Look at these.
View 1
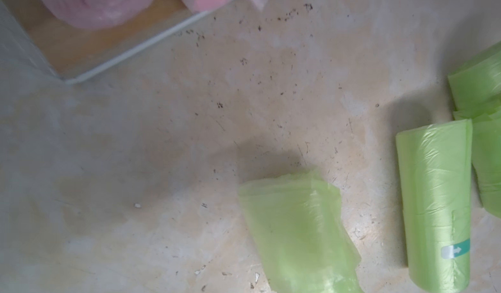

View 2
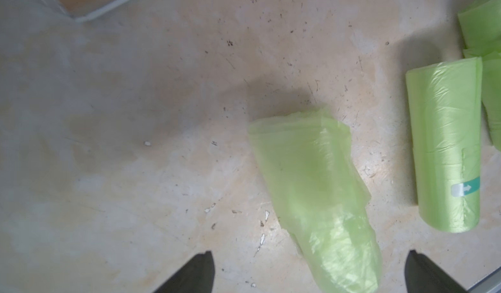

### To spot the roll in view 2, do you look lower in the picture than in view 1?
no

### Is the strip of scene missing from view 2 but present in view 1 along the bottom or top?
top

